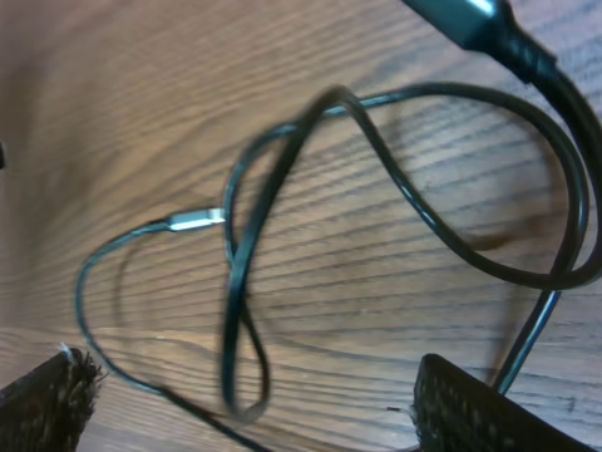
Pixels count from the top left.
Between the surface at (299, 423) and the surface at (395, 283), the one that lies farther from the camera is the surface at (299, 423).
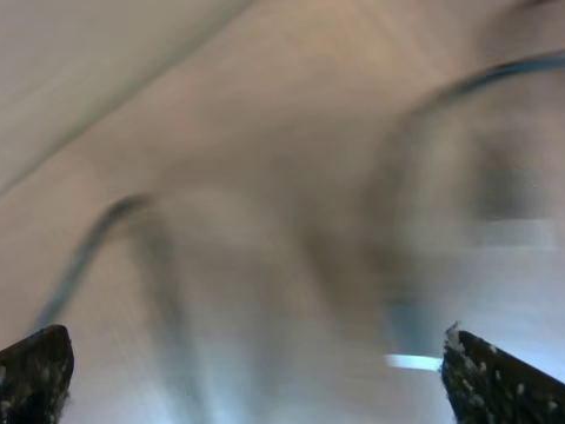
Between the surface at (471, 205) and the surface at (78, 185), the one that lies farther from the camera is the surface at (78, 185).
